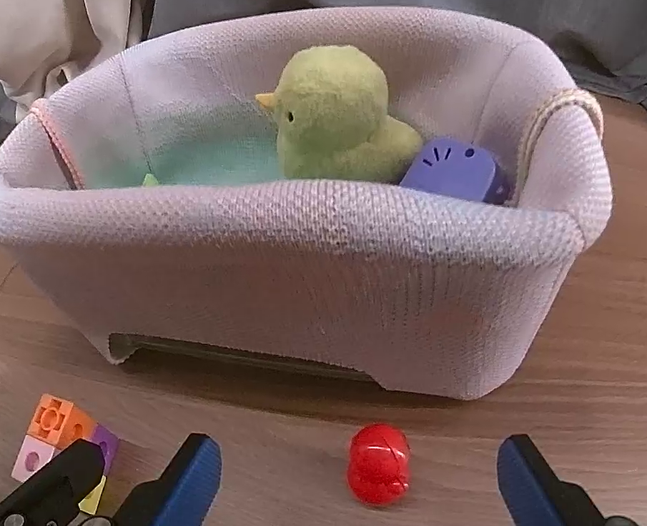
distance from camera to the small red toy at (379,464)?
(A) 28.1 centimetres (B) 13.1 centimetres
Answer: B
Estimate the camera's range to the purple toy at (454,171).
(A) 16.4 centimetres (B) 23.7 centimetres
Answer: A
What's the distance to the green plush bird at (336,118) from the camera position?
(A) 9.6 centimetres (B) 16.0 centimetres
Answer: B
